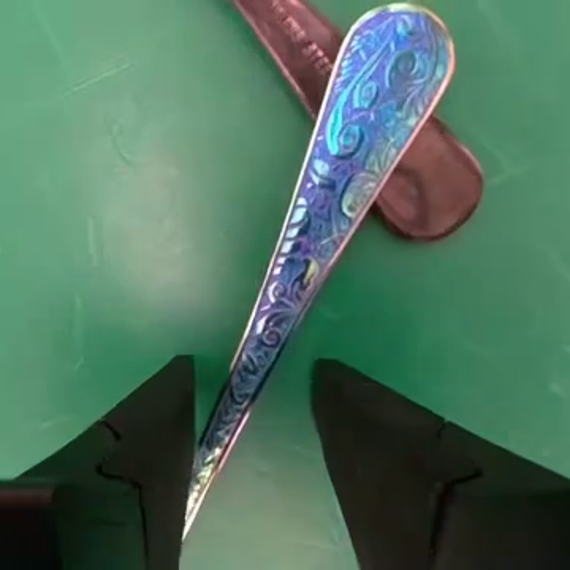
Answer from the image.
Operator: How far the fingers are from the dark handle at 436,182 (inches)? A rough figure will do. Say it as you would aloud.
Robot: Two inches
Operator: Should the TCP slide left or right to align with the iridescent blue fork handle at 331,222?
Robot: Right
